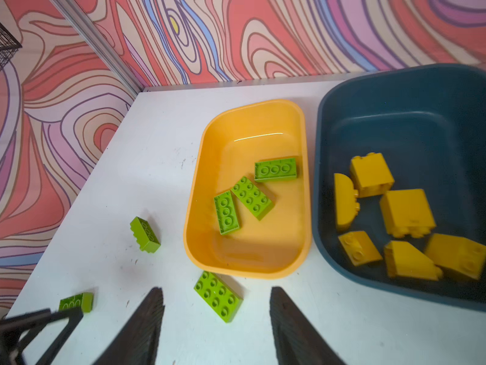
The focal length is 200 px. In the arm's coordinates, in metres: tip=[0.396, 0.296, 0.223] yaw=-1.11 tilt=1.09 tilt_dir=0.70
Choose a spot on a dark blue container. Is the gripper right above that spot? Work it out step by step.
Dark blue container: pixel (432, 116)
Where the gripper would land: (280, 311)
Offset right in the picture: about 0.236 m
Offset up in the picture: about 0.203 m
Picture right, in the arm's axes = (cos(yaw), sin(yaw)) = (cos(-1.11), sin(-1.11)) = (0.445, -0.896)
Picture up, in the arm's axes = (-sin(yaw), cos(yaw)) = (0.896, 0.445)
Move = offset right * picture right + offset up * picture up = 0.236 * (0.445, -0.896) + 0.203 * (0.896, 0.445) = (0.287, -0.121) m
Goal = tip + move = (0.396, 0.296) + (0.287, -0.121) = (0.683, 0.175) m
Distance to move = sqrt(0.287^2 + (-0.121)^2) = 0.311 m
Lined up (within 0.02 m)? 0.311 >= 0.02, so no
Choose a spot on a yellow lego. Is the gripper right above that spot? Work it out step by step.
Yellow lego: pixel (371, 175)
Where the gripper would land: (280, 311)
Offset right in the picture: about 0.137 m
Offset up in the picture: about 0.128 m
Picture right, in the arm's axes = (cos(yaw), sin(yaw)) = (cos(-1.11), sin(-1.11)) = (0.445, -0.896)
Picture up, in the arm's axes = (-sin(yaw), cos(yaw)) = (0.896, 0.445)
Move = offset right * picture right + offset up * picture up = 0.137 * (0.445, -0.896) + 0.128 * (0.896, 0.445) = (0.176, -0.066) m
Goal = tip + move = (0.396, 0.296) + (0.176, -0.066) = (0.572, 0.230) m
Distance to move = sqrt(0.176^2 + (-0.066)^2) = 0.188 m
Lined up (within 0.02 m)? 0.188 >= 0.02, so no
